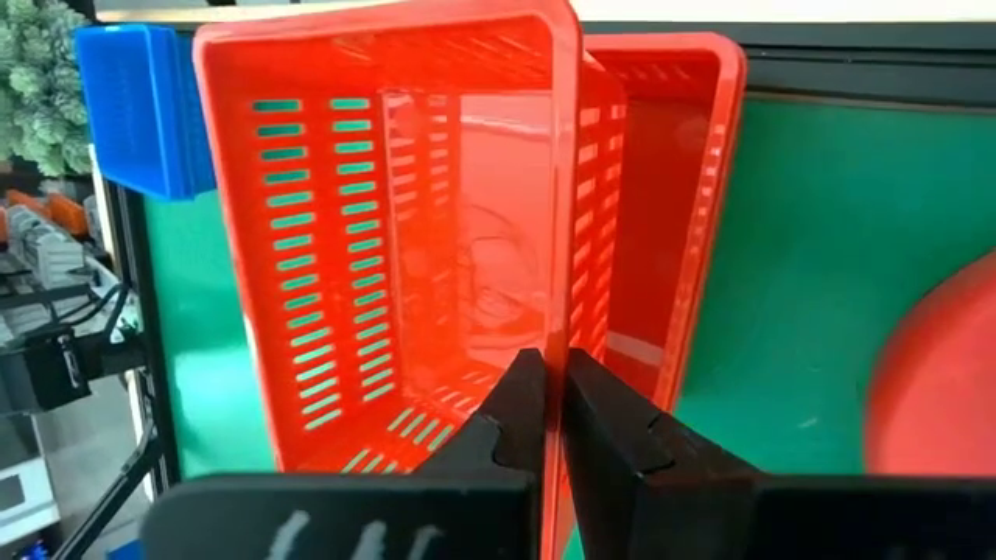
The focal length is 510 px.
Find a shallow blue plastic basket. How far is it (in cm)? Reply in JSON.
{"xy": [136, 63], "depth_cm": 41.1}
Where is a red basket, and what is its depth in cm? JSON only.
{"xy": [424, 131], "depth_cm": 18.0}
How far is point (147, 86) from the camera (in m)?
0.424
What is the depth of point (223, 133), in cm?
13.9
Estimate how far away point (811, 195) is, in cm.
17.3
